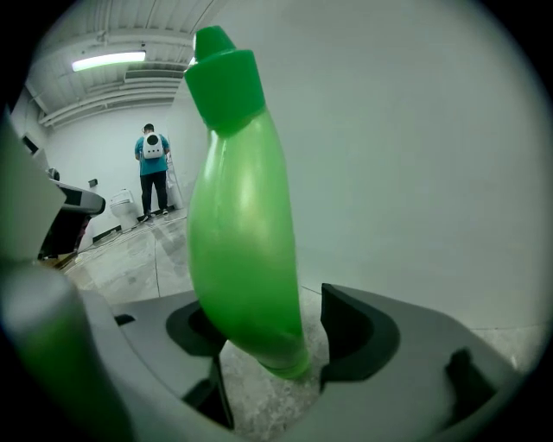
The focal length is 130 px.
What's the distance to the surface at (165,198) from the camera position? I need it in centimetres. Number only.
188.6
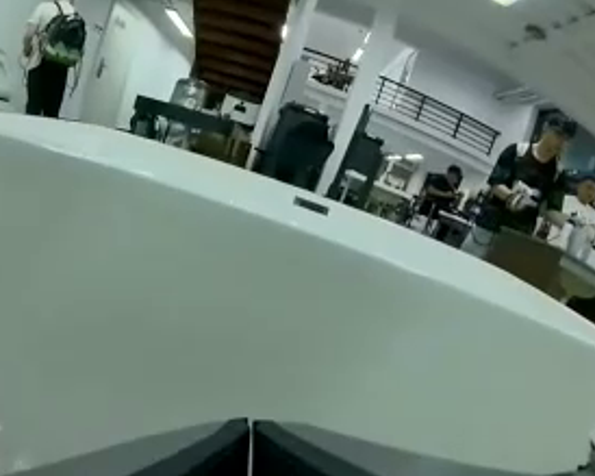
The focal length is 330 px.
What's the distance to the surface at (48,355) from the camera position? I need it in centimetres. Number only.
36.3
